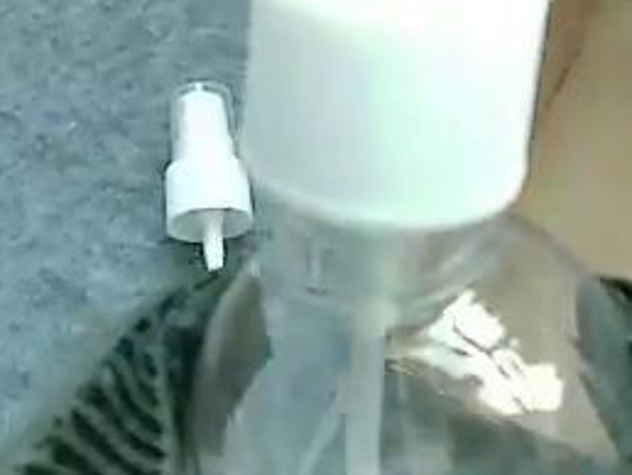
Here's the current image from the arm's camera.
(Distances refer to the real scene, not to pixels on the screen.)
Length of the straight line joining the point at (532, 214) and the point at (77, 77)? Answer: 142 millimetres
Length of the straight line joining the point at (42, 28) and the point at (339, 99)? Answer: 280 millimetres
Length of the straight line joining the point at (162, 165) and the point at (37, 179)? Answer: 37 millimetres
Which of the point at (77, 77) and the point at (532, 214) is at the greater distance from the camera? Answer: the point at (77, 77)
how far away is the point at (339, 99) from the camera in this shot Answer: 82 millimetres
